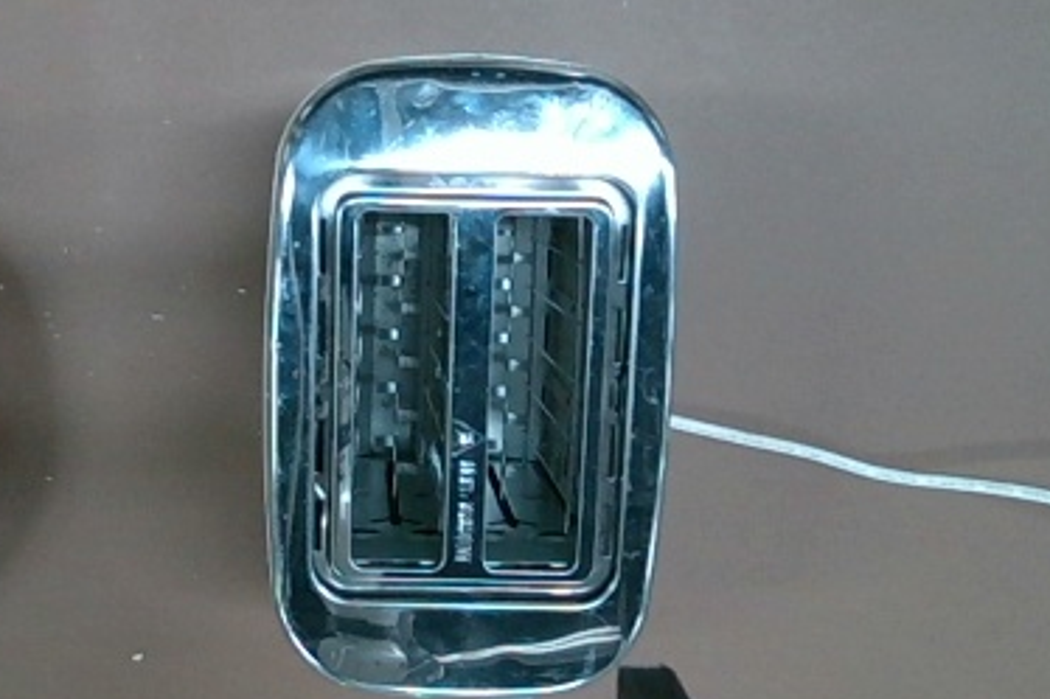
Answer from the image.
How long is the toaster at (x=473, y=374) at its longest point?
My estimate is 9.8 inches.

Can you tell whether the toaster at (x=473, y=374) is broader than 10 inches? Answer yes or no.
No

